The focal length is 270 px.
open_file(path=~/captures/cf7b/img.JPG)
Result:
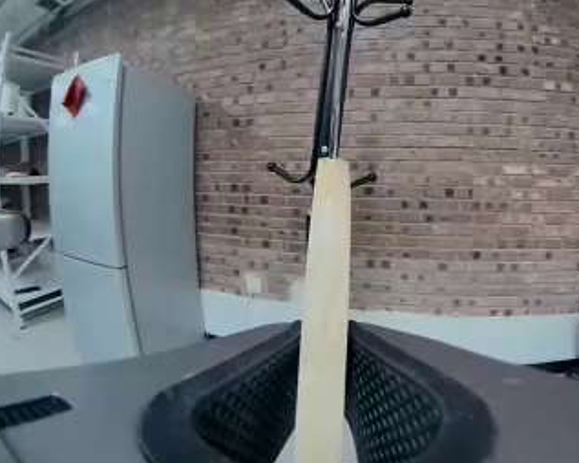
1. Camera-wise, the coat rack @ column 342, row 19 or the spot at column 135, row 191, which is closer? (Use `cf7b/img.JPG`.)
The coat rack @ column 342, row 19
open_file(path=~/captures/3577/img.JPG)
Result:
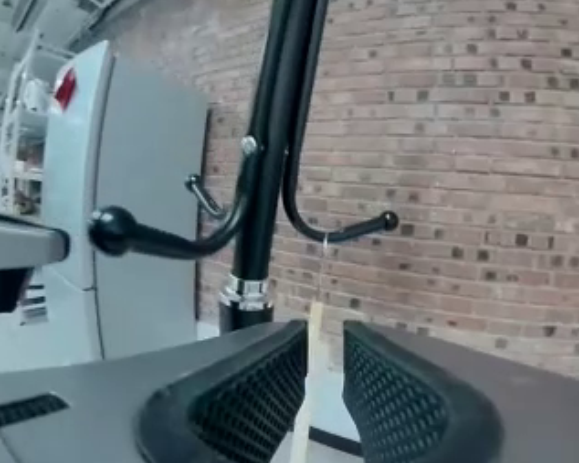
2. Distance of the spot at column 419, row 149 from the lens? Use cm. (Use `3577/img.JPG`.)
About 82.7 centimetres
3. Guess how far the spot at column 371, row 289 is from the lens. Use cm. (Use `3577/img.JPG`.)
About 97.9 centimetres
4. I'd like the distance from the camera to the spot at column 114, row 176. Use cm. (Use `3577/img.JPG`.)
About 89.9 centimetres
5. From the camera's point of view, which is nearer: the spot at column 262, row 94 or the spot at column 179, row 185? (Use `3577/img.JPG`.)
The spot at column 262, row 94
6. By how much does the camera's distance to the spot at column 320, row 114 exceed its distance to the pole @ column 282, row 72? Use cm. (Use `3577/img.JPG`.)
About 80.2 centimetres
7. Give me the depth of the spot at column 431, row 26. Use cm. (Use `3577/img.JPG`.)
About 73.0 centimetres
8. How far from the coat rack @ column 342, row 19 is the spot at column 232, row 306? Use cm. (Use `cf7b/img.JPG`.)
About 153.1 centimetres
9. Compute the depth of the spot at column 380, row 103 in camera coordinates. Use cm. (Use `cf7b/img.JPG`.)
About 112.5 centimetres
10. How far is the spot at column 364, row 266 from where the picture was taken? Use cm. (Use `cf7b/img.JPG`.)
About 133.0 centimetres
